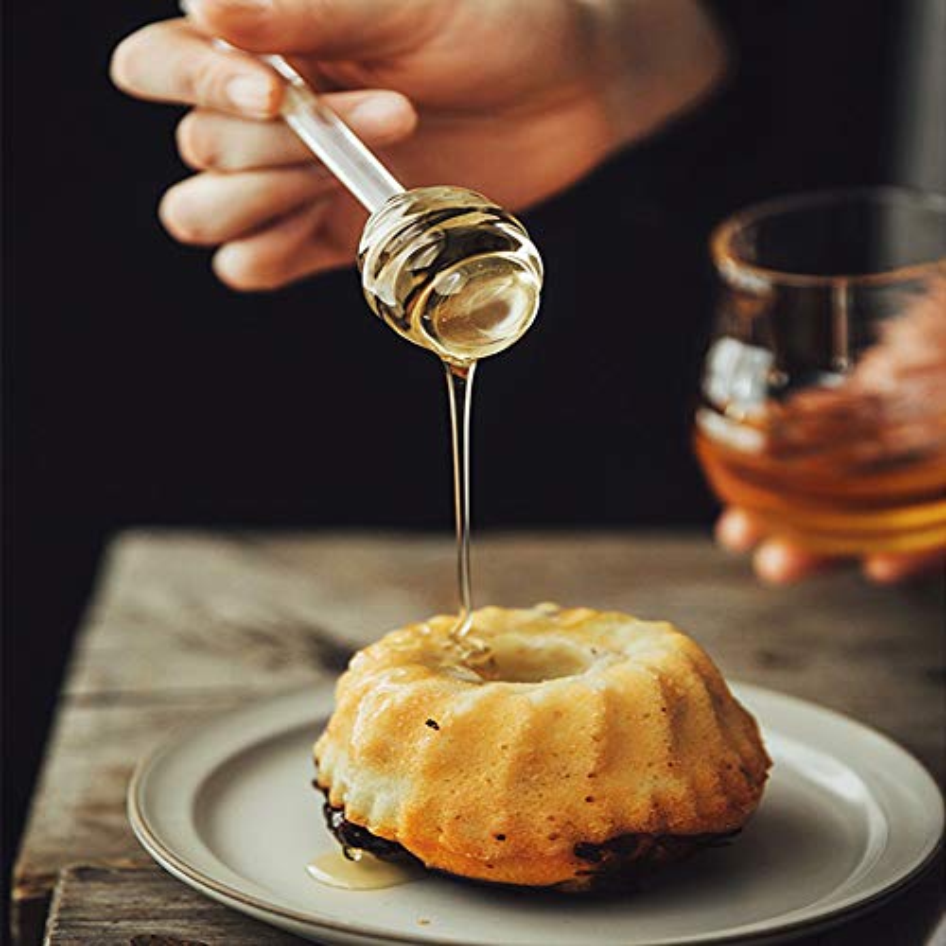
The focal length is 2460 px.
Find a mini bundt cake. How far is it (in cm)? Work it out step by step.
Pixel: (538, 750)
Edge pixels: (315, 750), (765, 753)
Size in the image = √((765 - 315)² + (753 - 750)²) = 450 px
Physical size ≈ 9.6 cm
Distance = focal length · physical size / size in the image = 2460 · 9.6 / 450 = 52.5 cm
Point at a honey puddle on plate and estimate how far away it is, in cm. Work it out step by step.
Pixel: (360, 871)
Edge pixels: (305, 867), (422, 875)
Size in the image = √((422 - 305)² + (875 - 867)²) = 117 px
Physical size ≈ 2.6 cm
Distance = focal length · physical size / size in the image = 2460 · 2.6 / 117 = 54.7 cm
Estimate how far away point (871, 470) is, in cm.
70.0
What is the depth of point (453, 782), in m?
0.520
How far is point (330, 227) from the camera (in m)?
0.709
